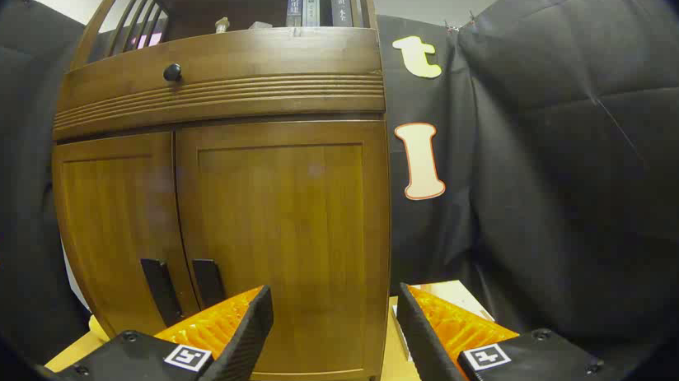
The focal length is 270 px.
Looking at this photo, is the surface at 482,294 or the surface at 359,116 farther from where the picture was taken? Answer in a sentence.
The surface at 482,294, it's more distant.
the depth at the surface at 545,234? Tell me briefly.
25.1 in, roughly.
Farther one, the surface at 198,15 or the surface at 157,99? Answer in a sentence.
That would be the surface at 198,15.
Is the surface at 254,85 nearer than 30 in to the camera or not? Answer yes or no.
Yes.
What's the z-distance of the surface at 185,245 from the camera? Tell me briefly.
Somewhere near 11.7 in.
